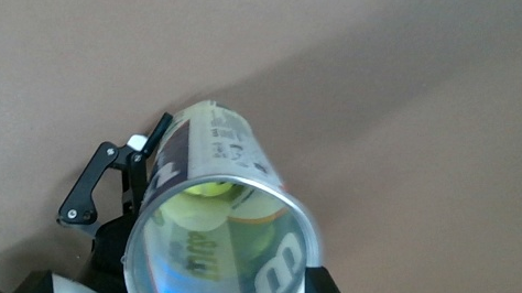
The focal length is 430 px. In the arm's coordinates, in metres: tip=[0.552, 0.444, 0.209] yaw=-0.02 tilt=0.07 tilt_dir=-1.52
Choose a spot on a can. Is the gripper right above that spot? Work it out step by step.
Can: pixel (221, 248)
Going straight down, the gripper lands at: (192, 145)
Error right in the picture ≈ 0.018 m
Error up in the picture ≈ -0.017 m
Picture right, in the arm's axes = (cos(yaw), sin(yaw)) = (cos(-0.02), sin(-0.02)) = (1.000, -0.020)
Picture up, in the arm's axes = (-sin(yaw), cos(yaw)) = (0.020, 1.000)
Move = error right * picture right + error up * picture up = 0.018 * (1.000, -0.020) + (-0.017) * (0.020, 1.000) = (0.018, -0.017) m
Target = tip + move = (0.552, 0.444) + (0.018, -0.017) = (0.570, 0.427) m
Length of the move = sqrt(0.018^2 + (-0.017)^2) = 0.025 m
Lined up (within 0.02 m)? 0.025 >= 0.02, so no
